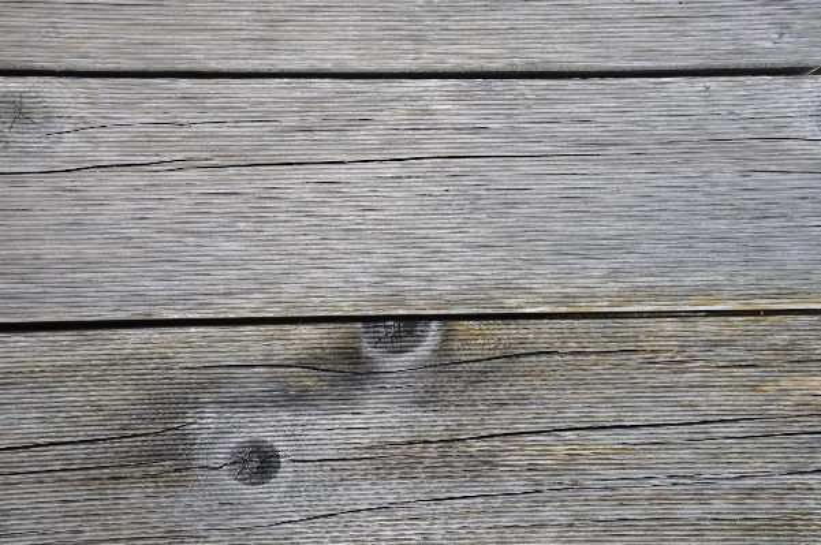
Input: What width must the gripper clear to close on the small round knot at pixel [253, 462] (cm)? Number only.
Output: 3.4
